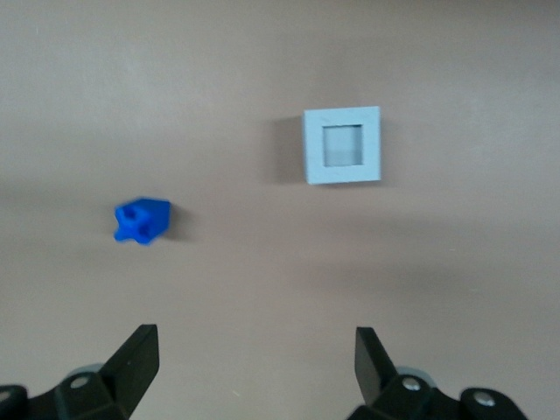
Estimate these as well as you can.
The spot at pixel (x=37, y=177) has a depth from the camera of 49.1 centimeters.
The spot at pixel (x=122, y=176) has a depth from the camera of 49.3 centimeters.
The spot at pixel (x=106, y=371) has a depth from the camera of 10.4 centimeters.
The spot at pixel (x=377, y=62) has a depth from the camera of 46.8 centimeters.
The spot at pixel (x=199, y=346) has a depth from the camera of 54.8 centimeters.
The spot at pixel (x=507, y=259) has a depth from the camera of 52.9 centimeters.
